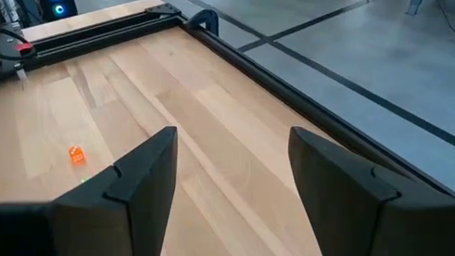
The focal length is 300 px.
Prompt: By how much, and which way, is the orange die off to the side of the gripper?
Response: 17.3 centimeters left.

Prompt: How far forward until the jaws are level with the orange die?
Response: Something like 21.7 centimeters.

